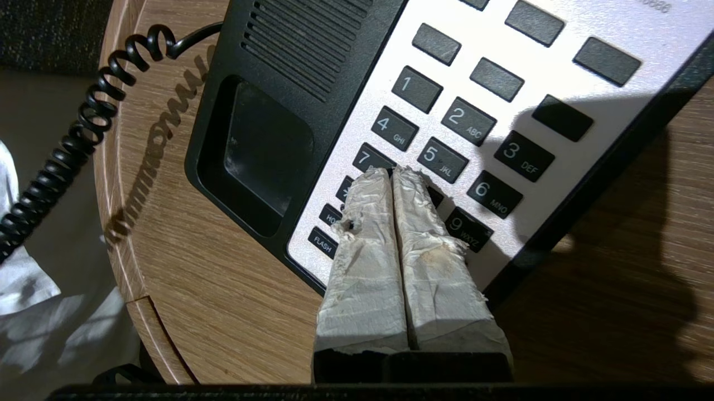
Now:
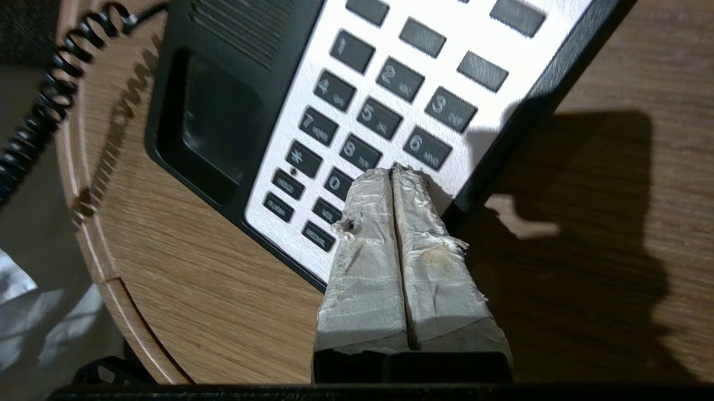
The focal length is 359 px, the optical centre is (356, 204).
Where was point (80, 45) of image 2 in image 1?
[124, 67]
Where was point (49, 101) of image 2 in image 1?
[87, 122]
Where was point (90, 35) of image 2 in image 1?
[135, 58]
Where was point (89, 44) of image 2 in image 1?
[133, 66]
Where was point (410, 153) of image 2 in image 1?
[474, 199]
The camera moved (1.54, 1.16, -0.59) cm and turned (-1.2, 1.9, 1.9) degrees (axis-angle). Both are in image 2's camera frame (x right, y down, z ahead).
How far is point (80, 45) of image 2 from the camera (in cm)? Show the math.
Same point in image 1: (124, 67)
Lens distortion: small
Without the rotation = (124, 67) rotated by (1.2, -1.9, -1.9) degrees = (100, 63)
Parallax in x = 100 − 80 = 20 px
Pixels from centre = 100 − 356 = -256 px
Depth = (focal length × move right − pixels from centre × move ahead) ÷ parallax = (359 × 1.54 − (-256) × (-0.59)) ÷ 20 = (552.86 − 151.04) ÷ 20 = 401.82 ÷ 20 = 20.1 cm
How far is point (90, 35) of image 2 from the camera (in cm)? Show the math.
Same point in image 1: (135, 58)
Lens distortion: small
Without the rotation = (135, 58) rotated by (1.2, -1.9, -1.9) degrees = (111, 54)
Parallax in x = 111 − 90 = 21 px
Pixels from centre = 111 − 356 = -245 px
Depth = (focal length × move right − pixels from centre × move ahead) ÷ parallax = (359 × 1.54 − (-245) × (-0.59)) ÷ 21 = (552.86 − 144.55) ÷ 21 = 408.31 ÷ 21 = 19.4 cm
